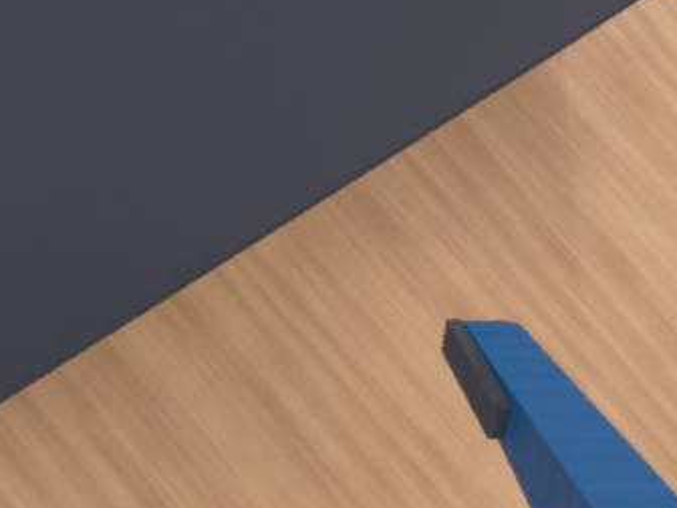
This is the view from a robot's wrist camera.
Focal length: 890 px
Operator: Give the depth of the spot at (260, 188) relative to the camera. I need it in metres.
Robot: It's about 0.213 m away.
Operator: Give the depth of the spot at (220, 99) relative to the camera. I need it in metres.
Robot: It's about 0.213 m away.
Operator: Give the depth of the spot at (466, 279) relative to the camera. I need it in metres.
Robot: It's about 0.290 m away.
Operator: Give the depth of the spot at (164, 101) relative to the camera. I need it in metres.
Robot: It's about 0.210 m away.
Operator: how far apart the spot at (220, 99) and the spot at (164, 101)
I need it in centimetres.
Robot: roughly 1.4 cm
